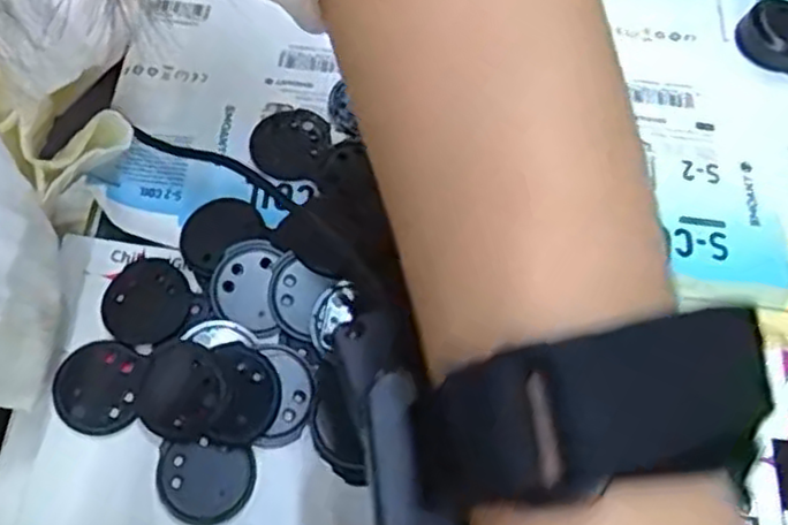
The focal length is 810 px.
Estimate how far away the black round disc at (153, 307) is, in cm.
26.9
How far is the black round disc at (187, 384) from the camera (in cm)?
25.2
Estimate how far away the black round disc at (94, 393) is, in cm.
25.7
